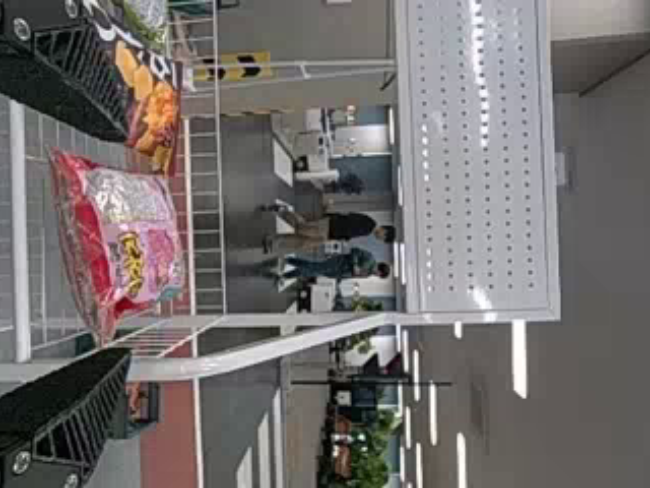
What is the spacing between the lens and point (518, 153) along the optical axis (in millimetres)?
562

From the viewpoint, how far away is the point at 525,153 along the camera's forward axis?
56.1 cm

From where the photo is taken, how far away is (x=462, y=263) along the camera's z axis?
21.79 inches

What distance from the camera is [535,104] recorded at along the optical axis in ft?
1.85

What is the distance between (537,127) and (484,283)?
0.21 metres

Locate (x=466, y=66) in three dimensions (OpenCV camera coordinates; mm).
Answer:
(178, -226, 568)

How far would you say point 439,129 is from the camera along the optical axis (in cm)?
56.5

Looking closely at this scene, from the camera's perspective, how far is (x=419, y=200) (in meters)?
0.56

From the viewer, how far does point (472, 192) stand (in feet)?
1.83

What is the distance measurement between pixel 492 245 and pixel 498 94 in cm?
19.0

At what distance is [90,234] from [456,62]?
1.563ft

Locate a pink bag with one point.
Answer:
(131, 238)

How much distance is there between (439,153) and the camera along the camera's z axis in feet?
1.85

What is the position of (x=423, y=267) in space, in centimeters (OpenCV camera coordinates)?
(12.0, 2.9, 55.1)
